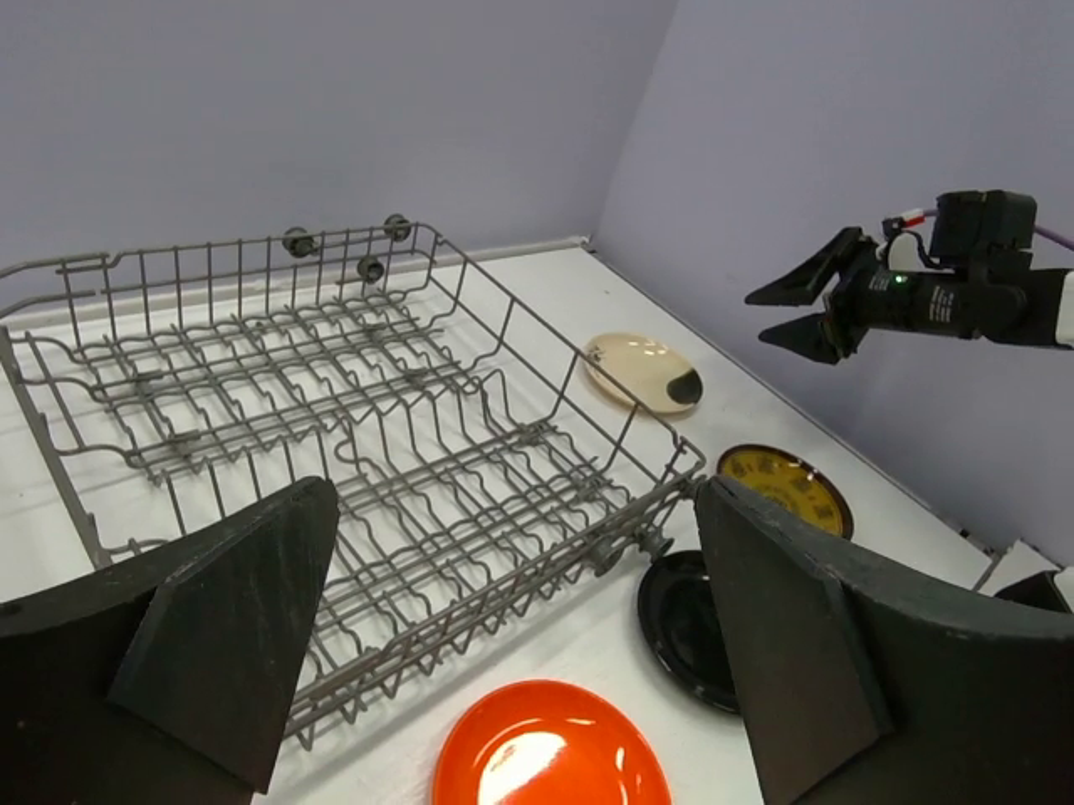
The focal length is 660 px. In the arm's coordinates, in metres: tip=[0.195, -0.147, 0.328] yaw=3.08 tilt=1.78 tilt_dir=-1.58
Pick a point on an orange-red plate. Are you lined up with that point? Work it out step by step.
Orange-red plate: pixel (542, 742)
Where the gripper would land, going straight down: below the picture
Offset right in the picture ≈ 0.091 m
Offset up in the picture ≈ 0.093 m
Picture right, in the arm's axes = (cos(yaw), sin(yaw)) = (cos(3.08), sin(3.08)) = (-0.998, 0.062)
Picture up, in the arm's axes = (-sin(yaw), cos(yaw)) = (-0.062, -0.998)
Move = offset right × picture right + offset up × picture up = 0.091 × (-0.998, 0.062) + 0.093 × (-0.062, -0.998) = (-0.097, -0.087) m
New position = tip + move = (0.195, -0.147) + (-0.097, -0.087) = (0.098, -0.234) m
Length of the move = √((-0.097)² + (-0.087)²) = 0.130 m
Lined up (within 0.02 m)? 0.130 ≥ 0.02, so no
